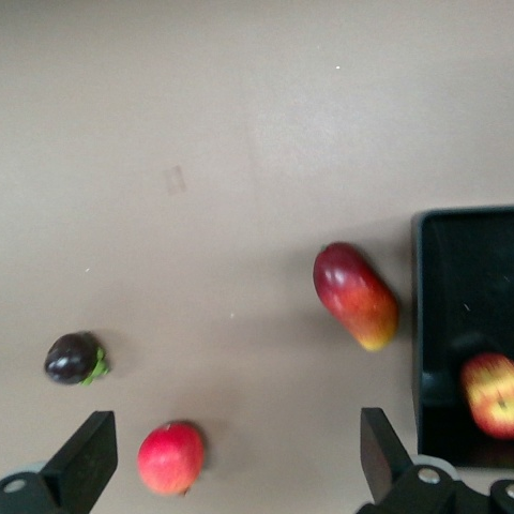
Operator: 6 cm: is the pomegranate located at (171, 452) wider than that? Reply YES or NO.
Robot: YES
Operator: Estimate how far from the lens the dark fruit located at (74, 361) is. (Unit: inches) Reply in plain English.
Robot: Seen from the camera, the dark fruit located at (74, 361) lies at a depth of 19.4 in.
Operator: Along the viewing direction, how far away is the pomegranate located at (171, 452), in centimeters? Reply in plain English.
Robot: The distance between the lens and the pomegranate located at (171, 452) is 48.1 cm.
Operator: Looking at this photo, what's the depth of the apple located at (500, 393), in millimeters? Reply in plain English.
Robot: The estimated depth of the apple located at (500, 393) from the camera is 391 mm.
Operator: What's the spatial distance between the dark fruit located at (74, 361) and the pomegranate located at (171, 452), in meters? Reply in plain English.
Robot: Measured in 3D, the distance from the dark fruit located at (74, 361) to the pomegranate located at (171, 452) is 0.158 m.
